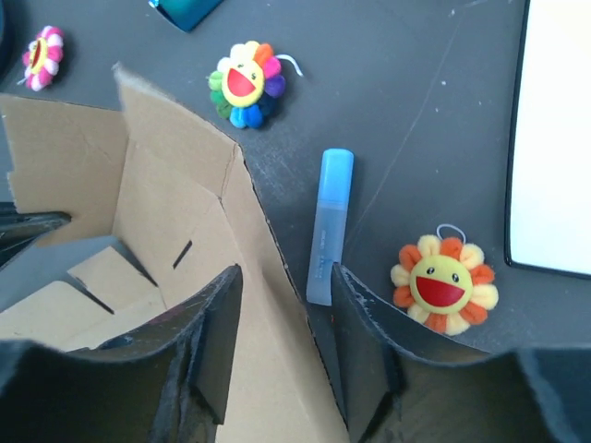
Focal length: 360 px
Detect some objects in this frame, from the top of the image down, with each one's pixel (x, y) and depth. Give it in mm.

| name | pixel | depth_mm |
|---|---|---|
| smiling flower plush | [43, 55] | 372 |
| smiling flower plush | [246, 85] | 298 |
| blue translucent tube | [337, 164] | 271 |
| white tablet | [548, 214] | 224 |
| smiling flower plush | [444, 285] | 238 |

